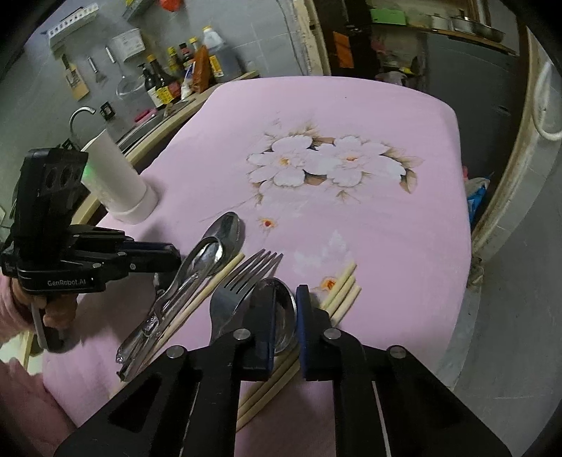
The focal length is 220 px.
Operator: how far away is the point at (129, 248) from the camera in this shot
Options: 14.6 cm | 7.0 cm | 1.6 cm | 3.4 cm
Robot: 14.6 cm
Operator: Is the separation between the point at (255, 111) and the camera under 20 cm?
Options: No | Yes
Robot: No
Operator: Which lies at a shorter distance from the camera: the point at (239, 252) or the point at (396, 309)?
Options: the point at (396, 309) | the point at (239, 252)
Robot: the point at (396, 309)
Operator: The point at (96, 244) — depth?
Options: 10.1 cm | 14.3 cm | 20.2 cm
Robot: 14.3 cm
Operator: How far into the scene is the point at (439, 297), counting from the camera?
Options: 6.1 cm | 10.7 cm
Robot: 10.7 cm
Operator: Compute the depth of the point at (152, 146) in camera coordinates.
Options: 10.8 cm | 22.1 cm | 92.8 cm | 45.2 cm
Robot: 45.2 cm
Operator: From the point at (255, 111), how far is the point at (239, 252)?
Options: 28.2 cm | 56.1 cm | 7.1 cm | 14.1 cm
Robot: 28.2 cm
